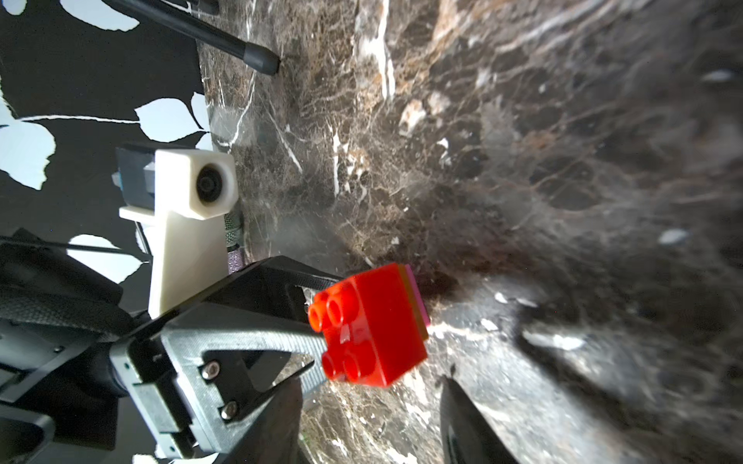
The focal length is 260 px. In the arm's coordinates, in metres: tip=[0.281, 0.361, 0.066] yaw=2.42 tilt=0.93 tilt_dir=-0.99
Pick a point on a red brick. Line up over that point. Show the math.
Red brick: at (374, 325)
Going straight down, the gripper lands at: (453, 335)
Offset right in the picture ~ -0.004 m
Offset up in the picture ~ 0.021 m
Picture right, in the arm's axes = (cos(yaw), sin(yaw)) = (cos(2.42), sin(2.42)) = (-0.751, 0.661)
Picture up, in the arm's axes = (-sin(yaw), cos(yaw)) = (-0.661, -0.751)
Move = offset right * picture right + offset up * picture up = -0.004 * (-0.751, 0.661) + 0.021 * (-0.661, -0.751) = (-0.011, -0.018) m
Target = tip + move = (0.281, 0.361) + (-0.011, -0.018) = (0.270, 0.343) m
Length of the move = sqrt((-0.011)**2 + (-0.018)**2) = 0.021 m
Lined up to begin with (within 0.02 m)? 0.021 >= 0.02, so no
